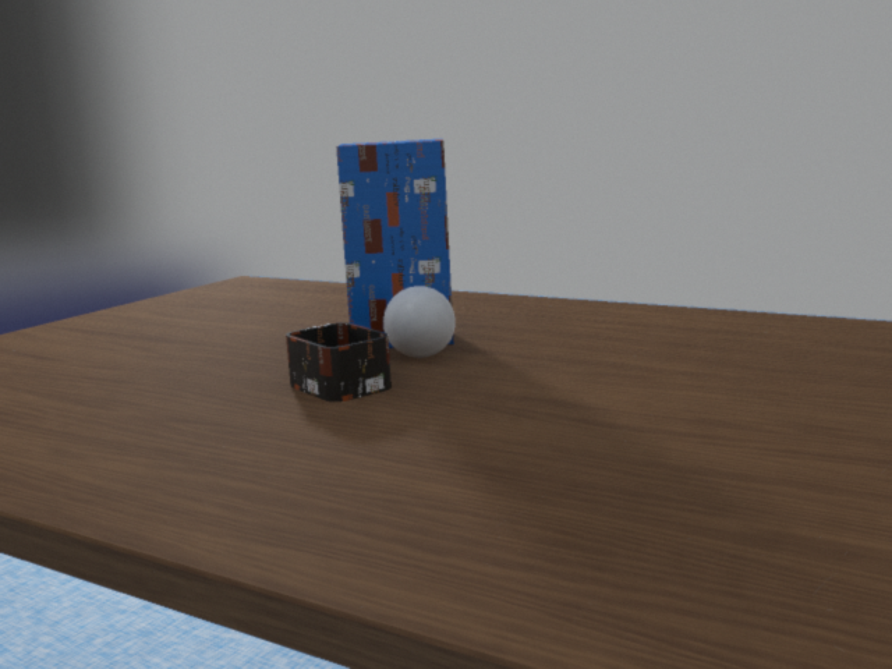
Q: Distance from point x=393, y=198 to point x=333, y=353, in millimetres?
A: 207
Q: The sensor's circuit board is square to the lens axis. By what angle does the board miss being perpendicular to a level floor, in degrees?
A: 13
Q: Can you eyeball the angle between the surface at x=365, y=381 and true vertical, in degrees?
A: 0
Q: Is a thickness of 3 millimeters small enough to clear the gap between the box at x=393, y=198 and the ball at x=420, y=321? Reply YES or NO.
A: YES.
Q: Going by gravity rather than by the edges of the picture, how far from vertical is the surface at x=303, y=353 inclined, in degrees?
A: 0
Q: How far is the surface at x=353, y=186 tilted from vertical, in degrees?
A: 0
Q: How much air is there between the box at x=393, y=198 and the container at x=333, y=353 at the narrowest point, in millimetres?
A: 79
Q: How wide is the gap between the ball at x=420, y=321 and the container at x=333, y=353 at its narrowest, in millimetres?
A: 42
